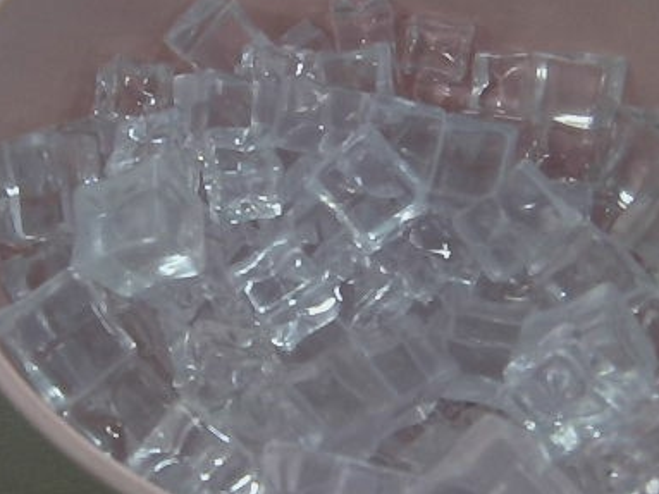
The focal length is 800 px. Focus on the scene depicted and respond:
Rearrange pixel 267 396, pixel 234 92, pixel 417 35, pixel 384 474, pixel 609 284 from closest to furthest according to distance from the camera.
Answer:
pixel 384 474, pixel 267 396, pixel 609 284, pixel 234 92, pixel 417 35

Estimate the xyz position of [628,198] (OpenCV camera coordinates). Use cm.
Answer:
(8.0, -1.3, 22.3)

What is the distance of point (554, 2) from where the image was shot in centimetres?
24.2

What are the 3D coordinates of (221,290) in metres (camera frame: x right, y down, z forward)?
(-0.025, 0.010, 0.183)

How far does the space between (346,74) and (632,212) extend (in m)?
0.089

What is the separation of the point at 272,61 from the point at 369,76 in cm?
3.1

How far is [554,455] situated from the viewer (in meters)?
0.161

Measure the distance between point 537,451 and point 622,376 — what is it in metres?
0.029

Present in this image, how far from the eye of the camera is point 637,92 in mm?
235

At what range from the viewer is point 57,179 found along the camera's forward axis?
0.178 metres

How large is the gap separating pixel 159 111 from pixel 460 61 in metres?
0.099

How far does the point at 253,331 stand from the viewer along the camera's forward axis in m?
0.180

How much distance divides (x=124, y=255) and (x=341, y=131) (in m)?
0.078

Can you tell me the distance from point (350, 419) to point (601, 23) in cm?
14.0

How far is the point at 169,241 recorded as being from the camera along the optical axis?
0.177 meters

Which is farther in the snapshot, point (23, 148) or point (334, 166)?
point (334, 166)

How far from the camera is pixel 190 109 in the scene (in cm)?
21.2

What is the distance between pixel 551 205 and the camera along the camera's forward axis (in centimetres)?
20.5

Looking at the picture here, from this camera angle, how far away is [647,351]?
0.585 feet

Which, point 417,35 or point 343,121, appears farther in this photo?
point 417,35

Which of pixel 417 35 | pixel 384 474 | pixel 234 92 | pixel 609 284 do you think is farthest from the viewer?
pixel 417 35

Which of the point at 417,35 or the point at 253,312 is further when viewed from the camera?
the point at 417,35

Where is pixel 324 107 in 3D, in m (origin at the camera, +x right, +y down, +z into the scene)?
(-0.002, -0.039, 0.223)
